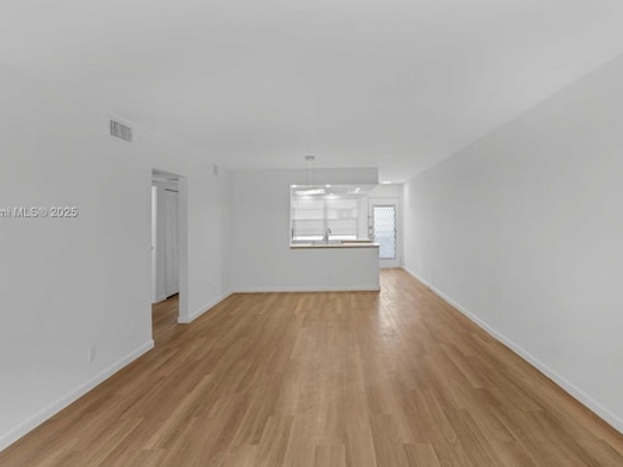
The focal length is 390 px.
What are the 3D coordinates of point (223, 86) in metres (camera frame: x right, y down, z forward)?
(-0.67, -1.15, 3.04)

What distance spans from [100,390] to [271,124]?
2.93 meters

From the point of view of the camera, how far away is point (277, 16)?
195cm

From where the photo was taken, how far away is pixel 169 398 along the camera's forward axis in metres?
3.35

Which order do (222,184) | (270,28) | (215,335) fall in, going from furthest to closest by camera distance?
1. (222,184)
2. (215,335)
3. (270,28)

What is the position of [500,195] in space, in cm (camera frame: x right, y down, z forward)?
(226, -45, 440)

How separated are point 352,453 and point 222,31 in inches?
103

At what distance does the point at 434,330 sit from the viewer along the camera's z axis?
503 centimetres

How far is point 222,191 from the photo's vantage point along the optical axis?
743 centimetres

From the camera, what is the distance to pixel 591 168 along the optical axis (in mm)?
2700

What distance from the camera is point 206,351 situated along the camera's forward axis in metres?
4.51

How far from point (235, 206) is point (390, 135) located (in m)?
4.16

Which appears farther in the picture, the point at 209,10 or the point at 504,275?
the point at 504,275

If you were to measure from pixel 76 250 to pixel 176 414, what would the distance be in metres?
1.55

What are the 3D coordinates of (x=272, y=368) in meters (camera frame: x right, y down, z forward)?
(-0.35, 1.31, 3.93)

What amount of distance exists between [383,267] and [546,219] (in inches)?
325

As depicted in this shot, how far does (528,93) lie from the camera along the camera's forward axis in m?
3.11

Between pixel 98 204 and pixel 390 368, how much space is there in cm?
312

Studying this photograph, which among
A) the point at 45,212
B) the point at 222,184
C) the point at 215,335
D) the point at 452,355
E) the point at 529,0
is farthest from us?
the point at 222,184

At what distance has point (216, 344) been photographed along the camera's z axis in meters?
4.75

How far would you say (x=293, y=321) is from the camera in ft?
18.6

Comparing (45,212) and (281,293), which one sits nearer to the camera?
(45,212)
